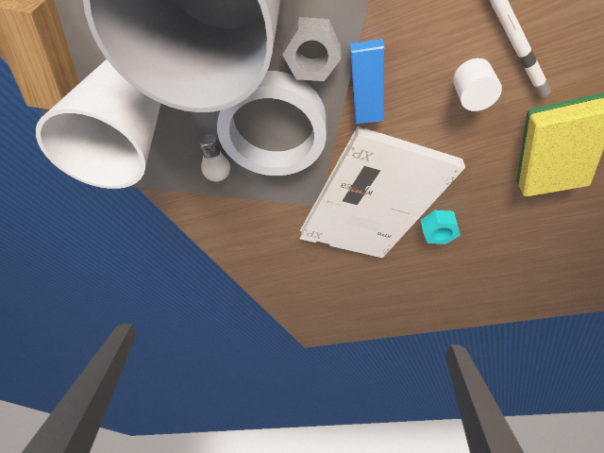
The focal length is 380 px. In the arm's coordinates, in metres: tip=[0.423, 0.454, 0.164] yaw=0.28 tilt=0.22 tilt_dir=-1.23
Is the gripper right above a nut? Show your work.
Nut: pixel (307, 64)
Going straight down, the gripper lands at: (308, 16)
Error right in the image ≈ 0.001 m
Error up in the image ≈ -0.033 m
Image right, in the arm's axes = (cos(yaw), sin(yaw)) = (cos(0.28), sin(0.28)) = (0.961, 0.276)
Image up, in the arm's axes = (-sin(yaw), cos(yaw)) = (-0.276, 0.961)
Move = error right × image right + error up × image up = 0.001 × (0.961, 0.276) + (-0.033) × (-0.276, 0.961) = (0.010, -0.031) m
New position = tip + move = (0.423, 0.454) + (0.010, -0.031) = (0.433, 0.423) m
Distance to move = √(0.010² + (-0.031)²) = 0.033 m
Lined up (within 0.02 m)? 0.033 ≥ 0.02, so no
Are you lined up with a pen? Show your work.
Pen: pixel (521, 45)
Going straight down, the gripper lands at: (308, 16)
Error right in the image ≈ 0.162 m
Error up in the image ≈ -0.009 m
Image right, in the arm's axes = (cos(yaw), sin(yaw)) = (cos(0.28), sin(0.28)) = (0.961, 0.276)
Image up, in the arm's axes = (-sin(yaw), cos(yaw)) = (-0.276, 0.961)
Move = error right × image right + error up × image up = 0.162 × (0.961, 0.276) + (-0.009) × (-0.276, 0.961) = (0.158, 0.036) m
New position = tip + move = (0.423, 0.454) + (0.158, 0.036) = (0.581, 0.490) m
Distance to move = √(0.158² + 0.036²) = 0.162 m
Lined up (within 0.02 m)? 0.162 ≥ 0.02, so no
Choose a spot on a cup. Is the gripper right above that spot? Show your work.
Cup: pixel (96, 140)
Going straight down, the gripper lands at: (308, 16)
Error right in the image ≈ -0.166 m
Error up in the image ≈ -0.082 m
Image right, in the arm's axes = (cos(yaw), sin(yaw)) = (cos(0.28), sin(0.28)) = (0.961, 0.276)
Image up, in the arm's axes = (-sin(yaw), cos(yaw)) = (-0.276, 0.961)
Move = error right × image right + error up × image up = -0.166 × (0.961, 0.276) + (-0.082) × (-0.276, 0.961) = (-0.137, -0.125) m
New position = tip + move = (0.423, 0.454) + (-0.137, -0.125) = (0.286, 0.329) m
Distance to move = √((-0.137)² + (-0.125)²) = 0.185 m
Lined up (within 0.02 m)? 0.185 ≥ 0.02, so no
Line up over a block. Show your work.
Block: pixel (368, 80)
Going straight down, the gripper lands at: (308, 16)
Error right in the image ≈ 0.052 m
Error up in the image ≈ -0.041 m
Image right, in the arm's axes = (cos(yaw), sin(yaw)) = (cos(0.28), sin(0.28)) = (0.961, 0.276)
Image up, in the arm's axes = (-sin(yaw), cos(yaw)) = (-0.276, 0.961)
Move = error right × image right + error up × image up = 0.052 × (0.961, 0.276) + (-0.041) × (-0.276, 0.961) = (0.061, -0.025) m
New position = tip + move = (0.423, 0.454) + (0.061, -0.025) = (0.484, 0.429) m
Distance to move = √(0.061² + (-0.025)²) = 0.066 m
Lined up to begin with (within 0.02 m)? 0.066 ≥ 0.02, so no
